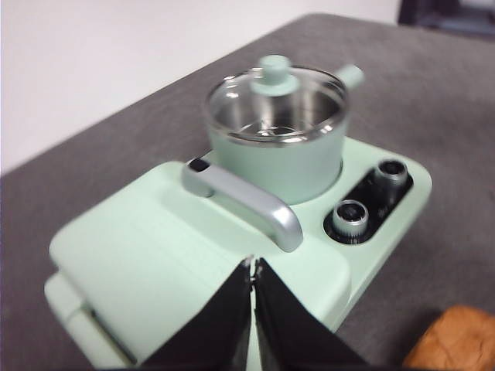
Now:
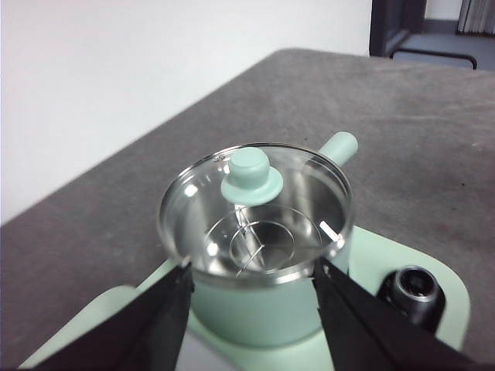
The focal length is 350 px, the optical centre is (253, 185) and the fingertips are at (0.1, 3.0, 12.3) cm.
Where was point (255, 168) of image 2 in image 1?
[278, 67]
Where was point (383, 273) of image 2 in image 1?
[368, 166]
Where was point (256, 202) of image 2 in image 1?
[276, 94]
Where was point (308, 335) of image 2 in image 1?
[309, 198]
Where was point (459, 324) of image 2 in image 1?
[421, 196]
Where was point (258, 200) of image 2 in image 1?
[278, 93]
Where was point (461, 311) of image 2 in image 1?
[424, 189]
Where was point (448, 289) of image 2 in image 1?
[416, 176]
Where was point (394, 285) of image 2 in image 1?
[375, 172]
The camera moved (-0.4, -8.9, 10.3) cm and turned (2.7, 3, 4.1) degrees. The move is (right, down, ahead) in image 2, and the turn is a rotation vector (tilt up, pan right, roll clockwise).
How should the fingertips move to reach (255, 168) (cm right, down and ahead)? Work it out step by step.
Match in image 1: (278, 67)
Lens distortion: small
Corrected for the turn = (278, 67) rotated by (-2.7, -3, -4.1) degrees = (252, 84)
Shift in y = 84 - 168 = -84 px
Pixels from centre = 84 - 185 = -101 px
Depth = (focal length · move down - pixels from centre · move ahead) / shift = (350 · (-8.9) - (-101) · 10.3) / (-84) = (-3115 - (-1040.3)) / (-84) = -2074.7 / (-84) = 24.7 cm
Right of the camera = (x - centre x) · depth / focal length = (255 - 253) · 24.7 / 350 = 0.1 cm
Down from the camera = (y - centre y) · depth / focal length = (168 - 185) · 24.7 / 350 = -1.2 cm
Offset = (right, down, depth) - fingertips = (0.1, -1.2, 24.7) - (0.1, 3.0, 12.3) = (0.0, -4.2, 12.4) cm
Between the fingers? no
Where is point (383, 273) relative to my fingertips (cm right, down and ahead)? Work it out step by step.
Match in image 1: (368, 166)
Lens distortion: small
Corrected for the turn = (368, 166) rotated by (-2.7, -3, -4.1) degrees = (347, 175)
Shift in y = 175 - 273 = -98 px
Pixels from centre = 175 - 185 = -10 px
Depth = (focal length · move down - pixels from centre · move ahead) / shift = (350 · (-8.9) - (-10) · 10.3) / (-98) = (-3115 - (-103)) / (-98) = -3012 / (-98) = 30.7 cm
Right of the camera ≈ 11.3 cm
Down from the camera ≈ 7.6 cm
Offset = (right, down, depth) - fingertips = (11.3, 7.6, 30.7) - (0.1, 3.0, 12.3) = (11.2, 4.6, 18.4) cm
Between the fingers? no
